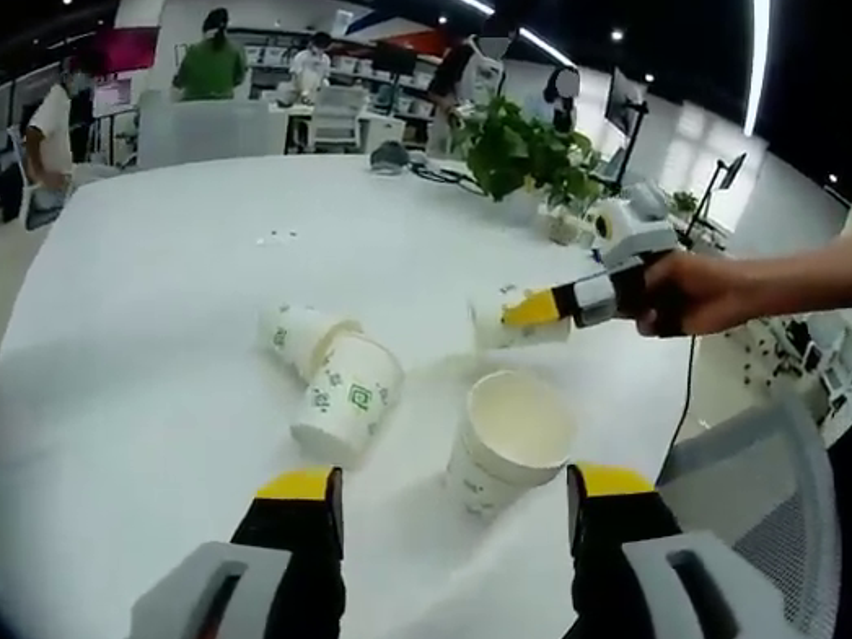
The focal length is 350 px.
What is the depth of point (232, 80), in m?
1.483
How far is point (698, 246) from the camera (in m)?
2.578
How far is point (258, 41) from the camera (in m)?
2.875
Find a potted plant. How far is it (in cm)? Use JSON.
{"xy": [513, 152], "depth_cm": 71.2}
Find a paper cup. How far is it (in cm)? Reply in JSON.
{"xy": [351, 396], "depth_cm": 23.2}
